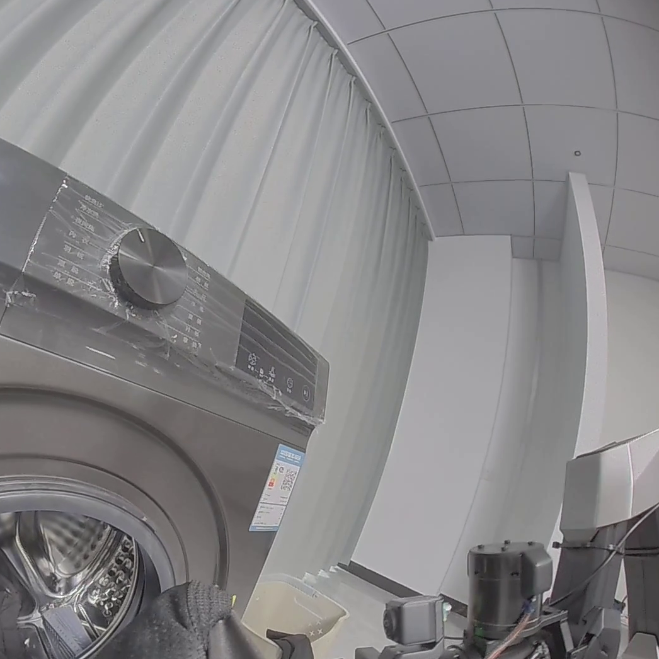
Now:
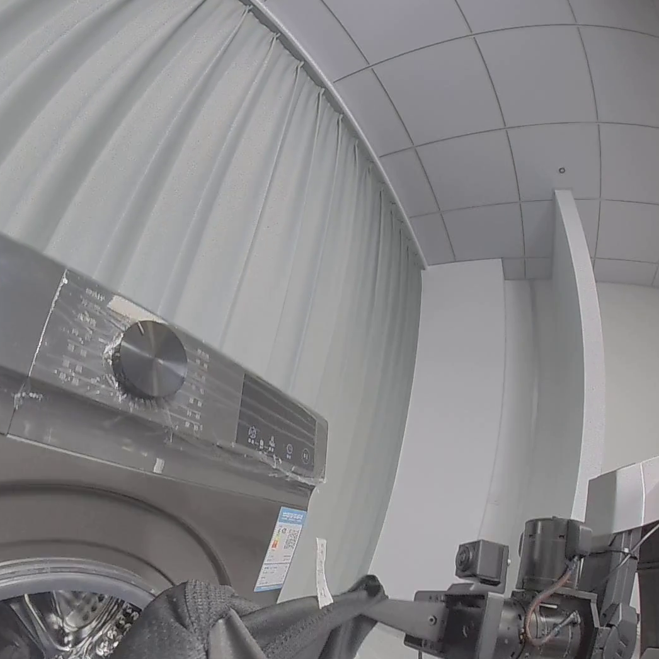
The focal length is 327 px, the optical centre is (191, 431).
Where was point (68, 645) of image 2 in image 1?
[60, 592]
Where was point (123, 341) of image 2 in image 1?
[120, 247]
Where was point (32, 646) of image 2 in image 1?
[23, 592]
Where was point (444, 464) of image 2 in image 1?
[440, 436]
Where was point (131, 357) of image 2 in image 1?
[129, 264]
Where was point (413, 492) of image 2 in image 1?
[408, 462]
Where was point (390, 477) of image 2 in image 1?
[386, 445]
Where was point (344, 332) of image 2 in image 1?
[347, 295]
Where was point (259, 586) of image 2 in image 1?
[254, 526]
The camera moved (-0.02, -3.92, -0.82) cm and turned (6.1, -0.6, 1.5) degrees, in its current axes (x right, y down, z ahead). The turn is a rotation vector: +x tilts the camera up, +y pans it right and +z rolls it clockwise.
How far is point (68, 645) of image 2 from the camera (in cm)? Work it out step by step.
In image 1: (60, 592)
Lens distortion: too large to triangulate
Depth ≈ 54.5 cm
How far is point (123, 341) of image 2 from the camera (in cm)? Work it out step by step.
In image 1: (120, 247)
Lens distortion: too large to triangulate
Depth ≈ 22.0 cm
